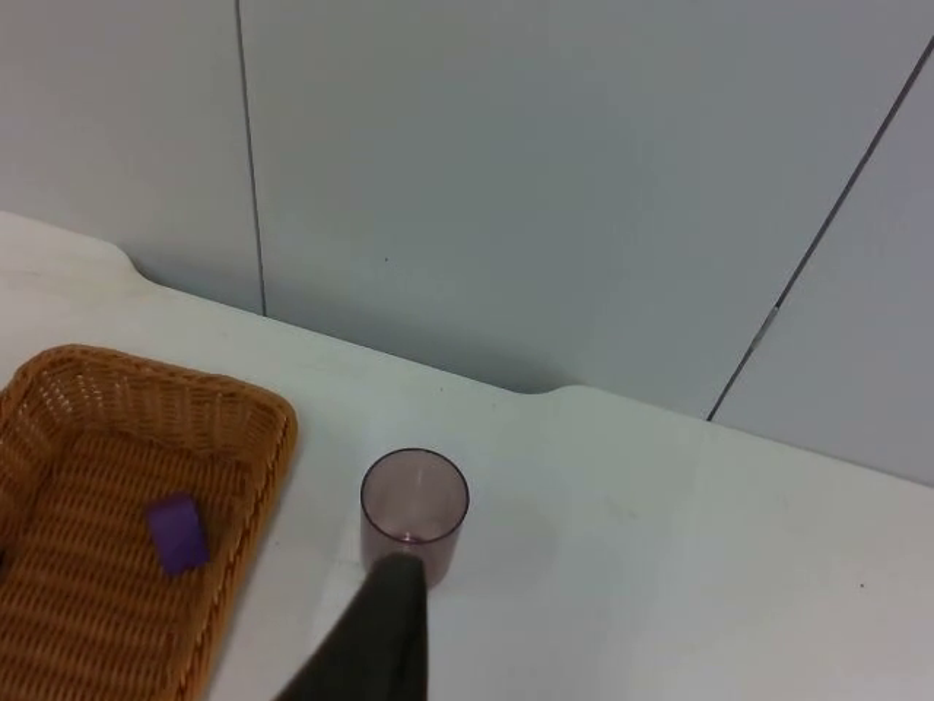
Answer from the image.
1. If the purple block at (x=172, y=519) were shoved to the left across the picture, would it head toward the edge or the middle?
the edge
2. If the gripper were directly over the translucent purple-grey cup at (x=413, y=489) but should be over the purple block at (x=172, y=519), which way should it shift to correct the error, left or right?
left
